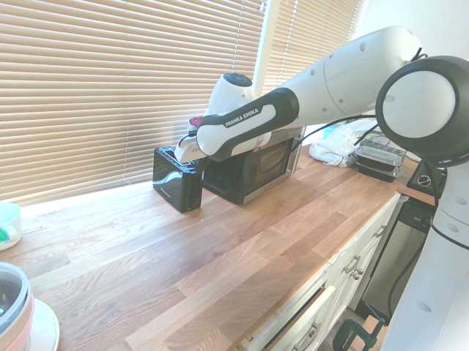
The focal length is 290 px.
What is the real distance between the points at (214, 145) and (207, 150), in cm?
2.3
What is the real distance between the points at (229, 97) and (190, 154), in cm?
19.5
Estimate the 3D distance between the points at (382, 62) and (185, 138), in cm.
46.6
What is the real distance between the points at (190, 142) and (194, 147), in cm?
1.9
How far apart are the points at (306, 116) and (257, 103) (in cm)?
8.6
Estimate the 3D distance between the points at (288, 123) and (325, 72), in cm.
9.7
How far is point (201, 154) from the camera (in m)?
0.794
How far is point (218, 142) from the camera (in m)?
0.580
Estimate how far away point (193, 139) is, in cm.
73.8
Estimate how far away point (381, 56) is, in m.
0.379
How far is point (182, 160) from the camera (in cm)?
75.9
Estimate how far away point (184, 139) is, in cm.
71.7
